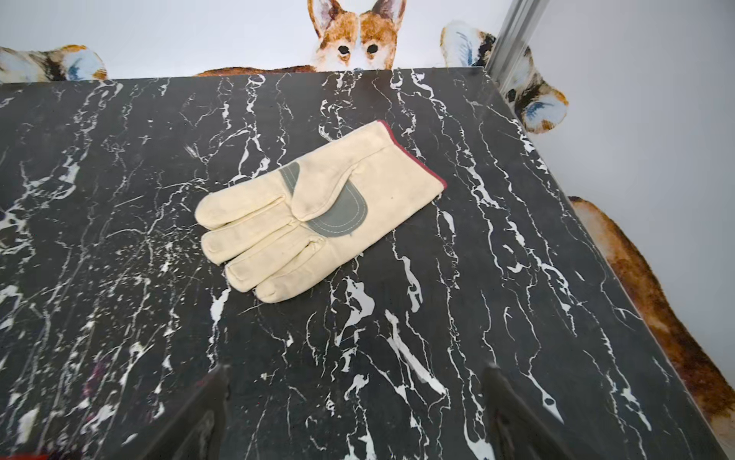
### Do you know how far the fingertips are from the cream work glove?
0.190 m

